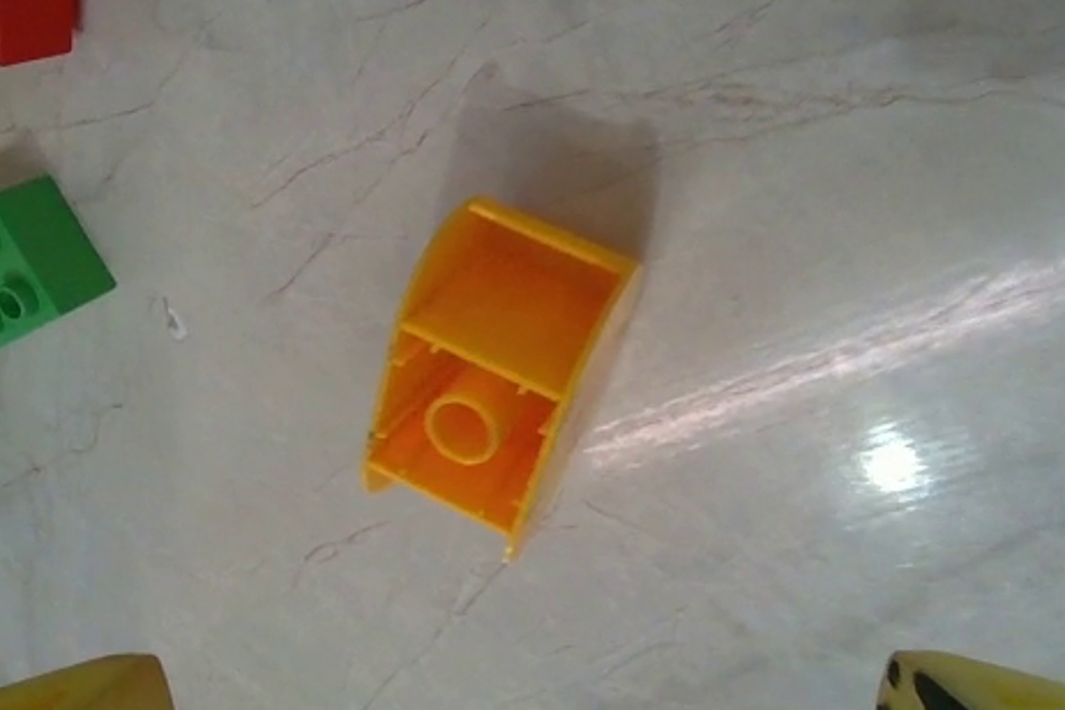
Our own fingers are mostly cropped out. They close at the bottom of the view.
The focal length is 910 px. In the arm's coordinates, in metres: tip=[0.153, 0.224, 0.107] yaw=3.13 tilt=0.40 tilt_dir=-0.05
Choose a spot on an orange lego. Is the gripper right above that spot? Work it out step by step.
Orange lego: at (499, 367)
Going straight down, the gripper lands at: (713, 338)
Gap right in the image ~ -0.026 m
Gap up in the image ~ 0.009 m (as if seen from straight overhead; perspective puts the point's pixel below the landing spot)
Image right, in the arm's axes = (cos(yaw), sin(yaw)) = (cos(3.13), sin(3.13)) = (-1.000, 0.012)
Image up, in the arm's axes = (-sin(yaw), cos(yaw)) = (-0.012, -1.000)
Move = gap right * image right + gap up * image up = -0.026 * (-1.000, 0.012) + 0.009 * (-0.012, -1.000) = (0.026, -0.009) m
Goal = tip + move = (0.153, 0.224) + (0.026, -0.009) = (0.179, 0.215) m
Length of the move = sqrt(0.026**2 + (-0.009)**2) = 0.028 m
Lined up (within 0.02 m)? 0.028 >= 0.02, so no
